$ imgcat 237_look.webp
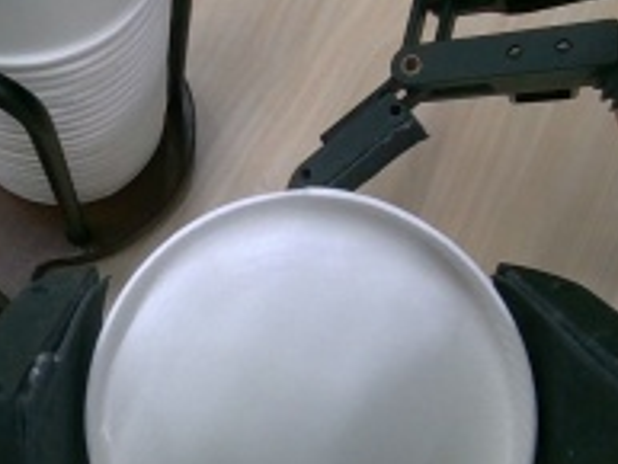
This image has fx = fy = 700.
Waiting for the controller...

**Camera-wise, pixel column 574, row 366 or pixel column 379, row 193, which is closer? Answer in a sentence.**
Pixel column 574, row 366 is the nearer one.

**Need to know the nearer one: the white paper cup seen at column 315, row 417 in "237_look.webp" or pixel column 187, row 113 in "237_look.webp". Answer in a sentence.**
The white paper cup seen at column 315, row 417 in "237_look.webp" is the nearer one.

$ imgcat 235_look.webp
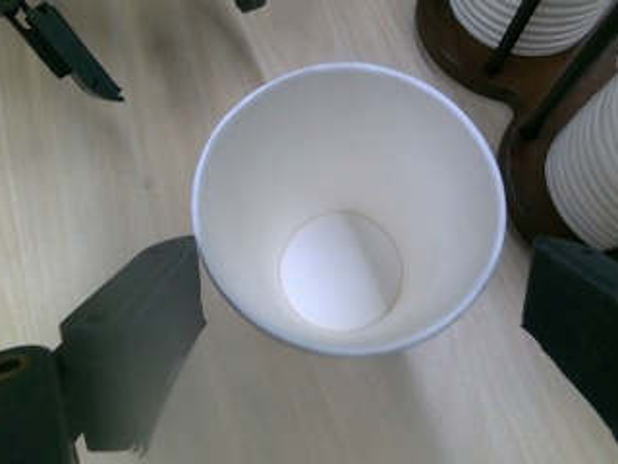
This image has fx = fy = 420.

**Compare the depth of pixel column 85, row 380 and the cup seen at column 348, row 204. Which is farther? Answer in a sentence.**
The farther one is the cup seen at column 348, row 204.

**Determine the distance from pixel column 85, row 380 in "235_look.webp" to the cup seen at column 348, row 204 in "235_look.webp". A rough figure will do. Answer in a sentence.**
I get 12 cm.

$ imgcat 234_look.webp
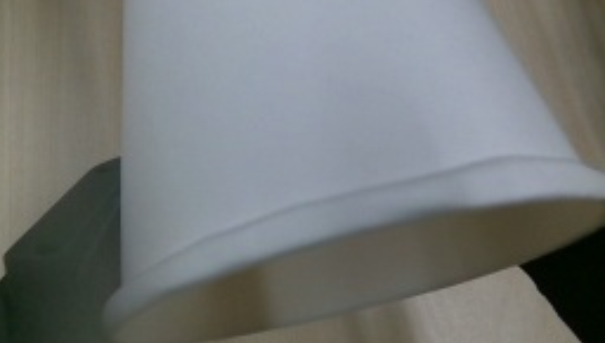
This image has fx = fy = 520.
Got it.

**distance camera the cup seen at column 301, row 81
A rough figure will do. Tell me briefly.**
About 5 cm from the camera.

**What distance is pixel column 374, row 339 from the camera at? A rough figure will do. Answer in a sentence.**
That's 16 cm.

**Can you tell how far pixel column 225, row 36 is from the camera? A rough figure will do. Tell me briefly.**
6 cm from the camera.

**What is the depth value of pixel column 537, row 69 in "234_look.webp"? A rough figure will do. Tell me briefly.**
Estimated at 19 cm.

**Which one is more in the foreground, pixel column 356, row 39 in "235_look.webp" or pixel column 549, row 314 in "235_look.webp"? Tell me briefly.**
Looks like pixel column 549, row 314 in "235_look.webp".

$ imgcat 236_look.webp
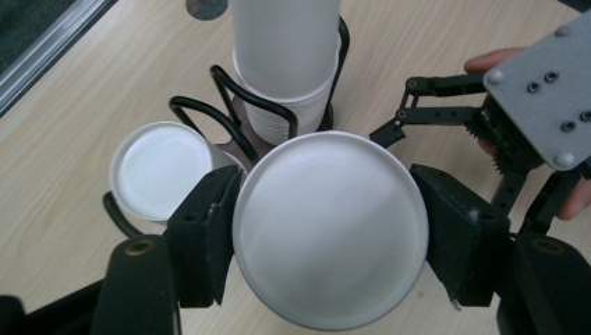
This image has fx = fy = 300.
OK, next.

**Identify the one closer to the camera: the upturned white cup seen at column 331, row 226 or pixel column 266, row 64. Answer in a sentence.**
The upturned white cup seen at column 331, row 226 is closer.

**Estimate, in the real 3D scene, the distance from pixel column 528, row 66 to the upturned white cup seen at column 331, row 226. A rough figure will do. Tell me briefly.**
Just about 12 cm.

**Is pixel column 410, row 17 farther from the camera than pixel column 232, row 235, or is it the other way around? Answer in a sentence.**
Pixel column 410, row 17 is the more distant one.

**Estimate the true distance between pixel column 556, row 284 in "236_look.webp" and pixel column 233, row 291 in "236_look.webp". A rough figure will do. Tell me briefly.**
27 cm

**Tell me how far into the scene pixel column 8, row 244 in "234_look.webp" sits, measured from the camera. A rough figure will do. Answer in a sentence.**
Its depth is about 17 cm.

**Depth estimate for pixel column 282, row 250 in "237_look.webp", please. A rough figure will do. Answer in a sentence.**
Pixel column 282, row 250 in "237_look.webp" sits about 9 cm away.

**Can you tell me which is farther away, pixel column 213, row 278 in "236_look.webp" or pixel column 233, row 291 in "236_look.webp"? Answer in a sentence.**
I'd go with pixel column 233, row 291 in "236_look.webp".

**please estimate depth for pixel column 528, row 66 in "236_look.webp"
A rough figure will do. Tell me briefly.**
Roughly 13 cm from the viewpoint.

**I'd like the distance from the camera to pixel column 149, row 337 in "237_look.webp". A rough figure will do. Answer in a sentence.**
I'd estimate 8 cm.

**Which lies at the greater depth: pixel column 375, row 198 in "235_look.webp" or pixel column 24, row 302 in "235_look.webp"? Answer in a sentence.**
It would be pixel column 24, row 302 in "235_look.webp".

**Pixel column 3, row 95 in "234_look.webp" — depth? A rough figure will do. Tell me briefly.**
19 cm, roughly.

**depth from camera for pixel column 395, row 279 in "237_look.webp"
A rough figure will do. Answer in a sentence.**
Pixel column 395, row 279 in "237_look.webp" sits about 9 cm away.

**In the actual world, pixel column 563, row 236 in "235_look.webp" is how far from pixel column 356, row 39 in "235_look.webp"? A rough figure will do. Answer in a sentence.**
The distance is about 14 cm.

